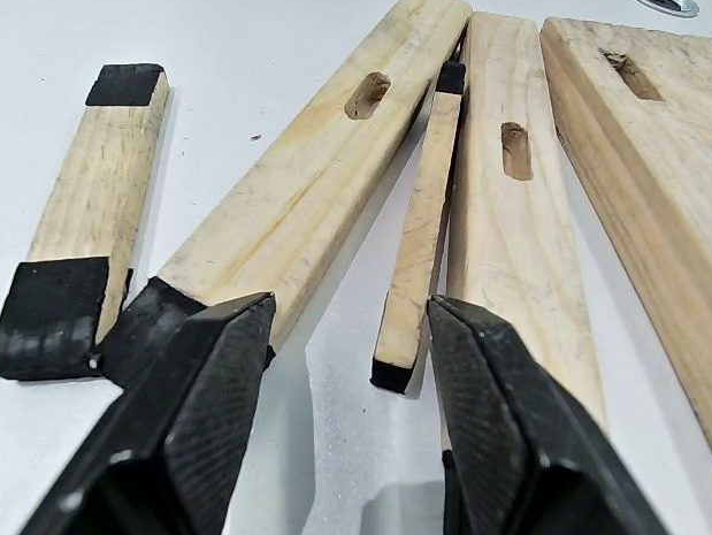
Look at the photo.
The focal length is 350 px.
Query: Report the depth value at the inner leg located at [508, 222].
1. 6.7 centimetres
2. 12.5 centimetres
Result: 2
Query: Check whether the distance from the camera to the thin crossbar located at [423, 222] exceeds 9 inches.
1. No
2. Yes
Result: 1
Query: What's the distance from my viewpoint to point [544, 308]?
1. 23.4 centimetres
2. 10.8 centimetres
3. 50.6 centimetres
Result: 2
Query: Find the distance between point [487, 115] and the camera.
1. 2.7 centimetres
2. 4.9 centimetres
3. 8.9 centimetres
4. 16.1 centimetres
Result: 4
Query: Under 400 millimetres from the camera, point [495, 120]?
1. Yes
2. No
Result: 1
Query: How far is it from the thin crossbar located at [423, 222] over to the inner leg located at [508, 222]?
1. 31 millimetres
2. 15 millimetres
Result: 1
